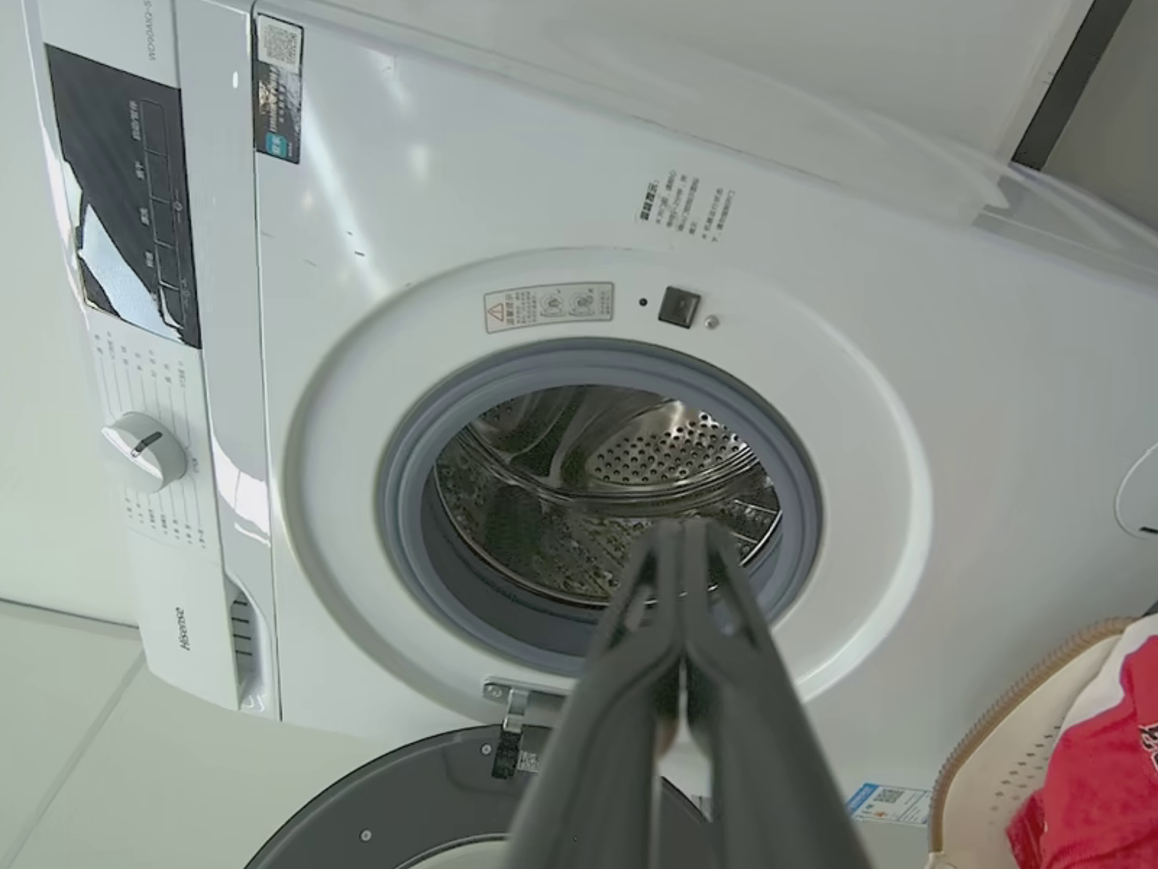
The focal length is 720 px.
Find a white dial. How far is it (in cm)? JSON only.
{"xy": [152, 461], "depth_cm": 47.6}
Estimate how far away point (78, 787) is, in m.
1.165
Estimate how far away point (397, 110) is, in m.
0.352
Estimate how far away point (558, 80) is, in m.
0.362
